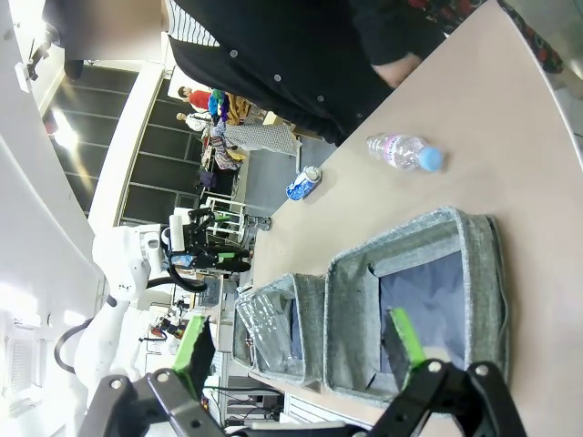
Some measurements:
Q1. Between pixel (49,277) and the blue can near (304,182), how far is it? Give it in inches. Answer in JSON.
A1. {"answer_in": 137.0}

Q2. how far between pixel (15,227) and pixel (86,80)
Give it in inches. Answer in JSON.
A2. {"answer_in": 187.5}

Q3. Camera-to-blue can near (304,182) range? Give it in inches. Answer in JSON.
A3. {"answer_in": 33.3}

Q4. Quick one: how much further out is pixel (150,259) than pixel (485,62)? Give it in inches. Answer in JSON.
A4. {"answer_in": 12.4}

